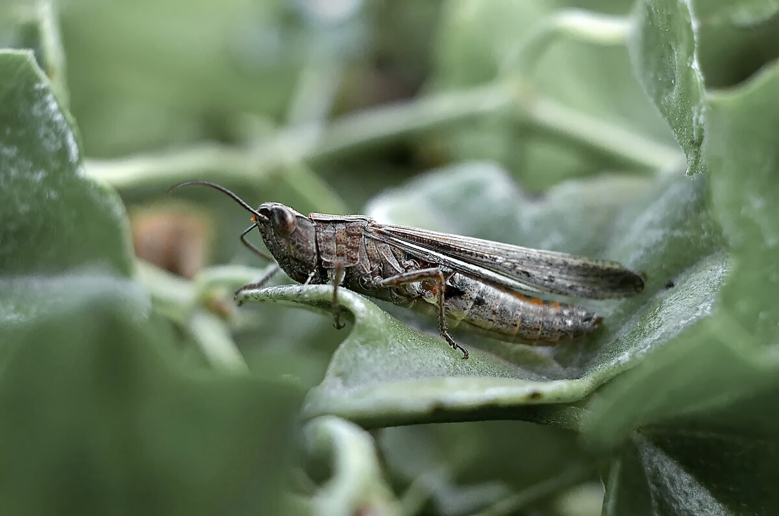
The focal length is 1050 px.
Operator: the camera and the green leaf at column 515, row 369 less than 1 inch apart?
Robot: No
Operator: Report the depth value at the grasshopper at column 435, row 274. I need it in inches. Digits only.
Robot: 2.3
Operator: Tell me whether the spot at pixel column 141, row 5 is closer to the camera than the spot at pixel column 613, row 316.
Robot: No
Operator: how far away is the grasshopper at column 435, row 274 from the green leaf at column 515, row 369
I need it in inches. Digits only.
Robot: 0.3
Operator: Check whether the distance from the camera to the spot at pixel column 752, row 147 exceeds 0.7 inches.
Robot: Yes
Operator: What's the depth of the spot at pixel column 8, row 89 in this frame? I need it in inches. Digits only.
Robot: 2.0
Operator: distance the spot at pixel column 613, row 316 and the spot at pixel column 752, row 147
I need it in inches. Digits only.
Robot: 0.6
